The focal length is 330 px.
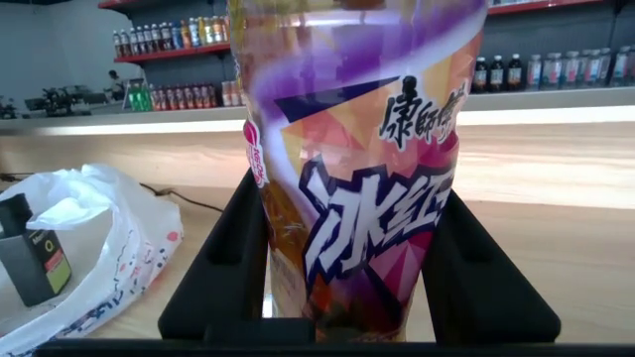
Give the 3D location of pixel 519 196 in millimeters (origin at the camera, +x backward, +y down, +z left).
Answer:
(-541, 30, -346)

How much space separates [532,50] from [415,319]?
174.1 centimetres

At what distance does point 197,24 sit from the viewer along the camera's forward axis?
2.13 m

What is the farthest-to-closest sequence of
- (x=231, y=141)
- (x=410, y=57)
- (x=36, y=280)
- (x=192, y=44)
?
(x=192, y=44)
(x=231, y=141)
(x=36, y=280)
(x=410, y=57)

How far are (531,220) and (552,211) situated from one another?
4.9 centimetres

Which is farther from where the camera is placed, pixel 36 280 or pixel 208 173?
pixel 208 173

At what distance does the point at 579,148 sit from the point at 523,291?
553 millimetres

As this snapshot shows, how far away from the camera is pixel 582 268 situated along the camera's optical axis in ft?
1.31

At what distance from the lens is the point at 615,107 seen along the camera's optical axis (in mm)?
398

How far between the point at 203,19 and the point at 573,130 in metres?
2.22

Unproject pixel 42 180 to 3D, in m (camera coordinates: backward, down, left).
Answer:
(-0.475, 0.002, 0.411)

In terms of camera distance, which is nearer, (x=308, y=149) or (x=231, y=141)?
(x=308, y=149)

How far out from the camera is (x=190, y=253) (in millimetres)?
528

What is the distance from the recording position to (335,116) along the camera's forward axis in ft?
0.22

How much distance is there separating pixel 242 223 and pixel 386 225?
0.132 ft

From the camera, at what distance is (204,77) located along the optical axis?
227.7 centimetres

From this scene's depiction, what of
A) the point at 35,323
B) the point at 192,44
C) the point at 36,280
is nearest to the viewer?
the point at 35,323

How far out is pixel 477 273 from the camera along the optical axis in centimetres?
7.6

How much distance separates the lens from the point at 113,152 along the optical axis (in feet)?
2.61

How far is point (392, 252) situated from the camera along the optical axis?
0.09 metres

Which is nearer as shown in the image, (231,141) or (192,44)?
(231,141)

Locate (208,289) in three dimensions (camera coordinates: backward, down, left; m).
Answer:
(-0.072, 0.025, 0.024)

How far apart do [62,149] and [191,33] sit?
5.299 ft
